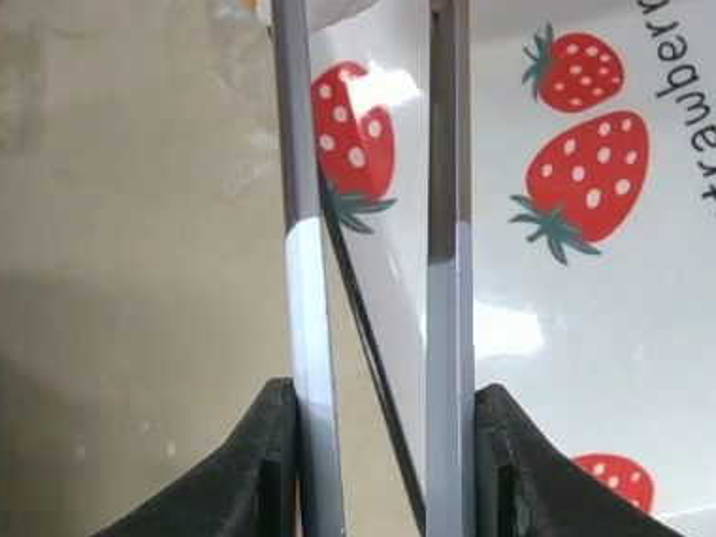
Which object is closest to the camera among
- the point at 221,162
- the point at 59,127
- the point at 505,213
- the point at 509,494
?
the point at 509,494

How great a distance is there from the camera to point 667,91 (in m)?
0.313

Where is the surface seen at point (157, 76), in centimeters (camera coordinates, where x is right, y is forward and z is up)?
(-10.8, 45.1, 10.3)

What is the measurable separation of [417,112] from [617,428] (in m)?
0.162

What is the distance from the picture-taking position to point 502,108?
1.139 feet

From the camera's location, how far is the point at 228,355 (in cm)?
42.5

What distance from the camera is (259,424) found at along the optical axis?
0.113m

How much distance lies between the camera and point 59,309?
490 millimetres

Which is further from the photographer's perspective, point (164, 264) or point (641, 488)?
point (164, 264)

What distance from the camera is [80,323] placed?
482mm

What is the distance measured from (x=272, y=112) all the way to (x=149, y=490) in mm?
218

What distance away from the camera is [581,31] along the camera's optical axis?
0.330 metres

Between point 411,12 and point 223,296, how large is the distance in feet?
0.558

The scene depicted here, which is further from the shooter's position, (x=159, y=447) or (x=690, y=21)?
(x=159, y=447)

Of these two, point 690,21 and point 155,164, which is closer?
point 690,21

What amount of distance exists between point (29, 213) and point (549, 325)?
329 millimetres

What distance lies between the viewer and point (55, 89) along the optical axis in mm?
491

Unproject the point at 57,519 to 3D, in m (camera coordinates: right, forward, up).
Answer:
(-0.181, 0.492, -0.151)

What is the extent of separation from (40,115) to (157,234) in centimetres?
11.8

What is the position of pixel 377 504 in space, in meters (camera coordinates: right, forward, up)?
(0.010, 0.379, -0.111)

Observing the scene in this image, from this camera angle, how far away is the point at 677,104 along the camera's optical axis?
311 mm

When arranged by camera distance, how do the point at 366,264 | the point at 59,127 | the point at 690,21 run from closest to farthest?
the point at 690,21
the point at 366,264
the point at 59,127

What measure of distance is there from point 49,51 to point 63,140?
0.053m
